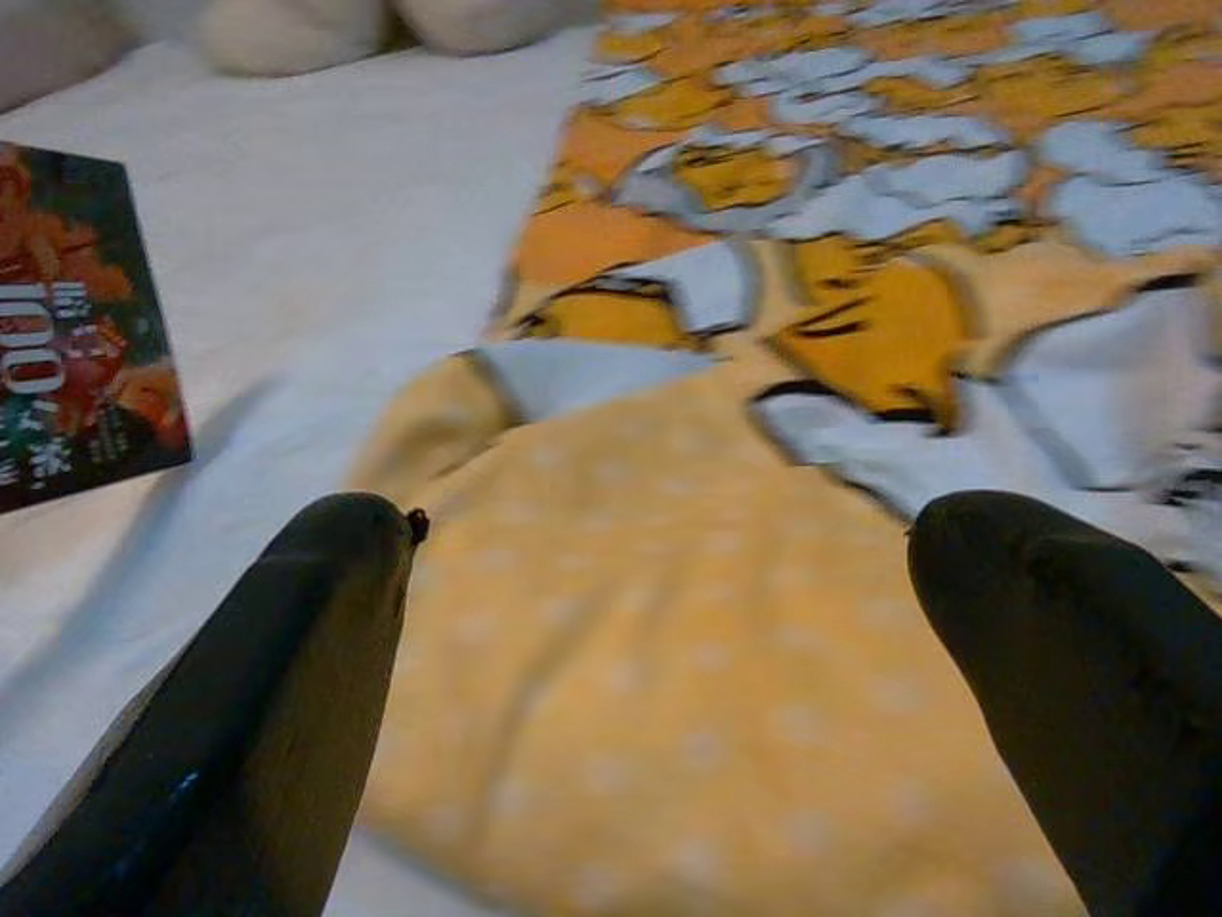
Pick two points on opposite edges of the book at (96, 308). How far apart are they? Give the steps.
True size ≈ 14.5 cm
Opposite edges: (96, 159), (96, 488)
Size in the image = 488 − 159 = 329 px
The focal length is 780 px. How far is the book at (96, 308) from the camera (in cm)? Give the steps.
Distance = focal length × true size ÷ size in the image = 780 × 14.5 ÷ 329 = 34.4 cm
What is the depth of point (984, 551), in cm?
8.6
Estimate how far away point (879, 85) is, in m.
0.71
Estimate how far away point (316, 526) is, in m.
0.09
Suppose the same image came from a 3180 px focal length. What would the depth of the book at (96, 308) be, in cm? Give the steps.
Distance = focal length × true size ÷ size in the image = 3180 × 14.5 ÷ 329 = 140.2 cm
